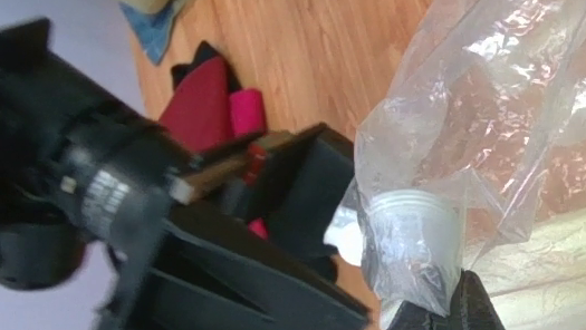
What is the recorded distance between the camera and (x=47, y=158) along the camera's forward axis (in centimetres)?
31.4

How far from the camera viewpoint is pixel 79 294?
767 mm

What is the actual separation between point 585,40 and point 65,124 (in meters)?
0.21

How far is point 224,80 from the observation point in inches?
27.09

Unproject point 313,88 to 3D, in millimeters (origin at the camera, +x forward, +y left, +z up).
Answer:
(609, -20, 62)

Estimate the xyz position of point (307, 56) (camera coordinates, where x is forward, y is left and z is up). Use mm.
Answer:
(614, -15, 89)

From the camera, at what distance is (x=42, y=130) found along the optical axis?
12.48 inches

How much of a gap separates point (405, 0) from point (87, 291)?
0.45 meters

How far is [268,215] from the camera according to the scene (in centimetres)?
36.3

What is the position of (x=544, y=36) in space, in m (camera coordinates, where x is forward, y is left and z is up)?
(0.246, -0.088, 0.046)

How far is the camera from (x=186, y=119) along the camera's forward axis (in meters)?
0.71

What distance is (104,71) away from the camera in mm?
894

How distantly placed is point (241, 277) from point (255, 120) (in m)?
0.41

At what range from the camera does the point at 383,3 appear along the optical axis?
530 mm

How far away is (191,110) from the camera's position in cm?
70.8

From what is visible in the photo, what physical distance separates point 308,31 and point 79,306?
1.191 ft
